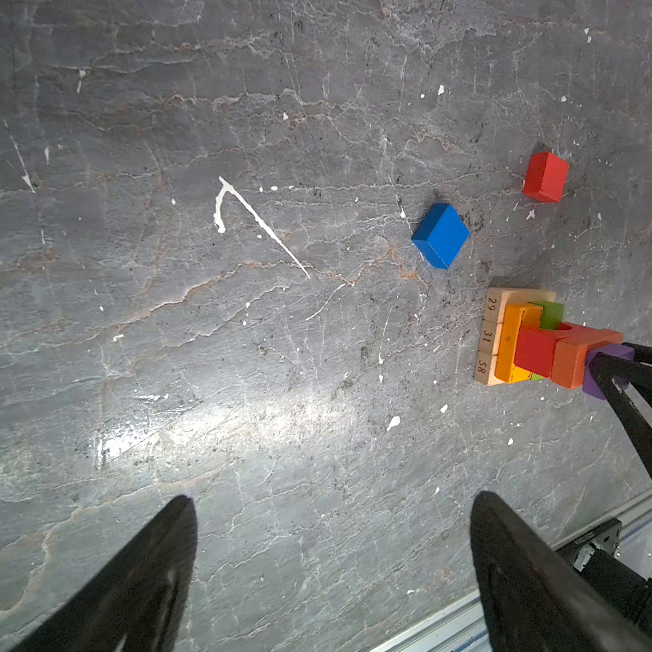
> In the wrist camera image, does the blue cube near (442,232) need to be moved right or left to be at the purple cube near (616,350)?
right
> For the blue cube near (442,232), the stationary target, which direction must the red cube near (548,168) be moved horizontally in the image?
left
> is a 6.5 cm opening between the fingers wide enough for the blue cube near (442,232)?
yes
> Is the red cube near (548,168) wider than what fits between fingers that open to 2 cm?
yes
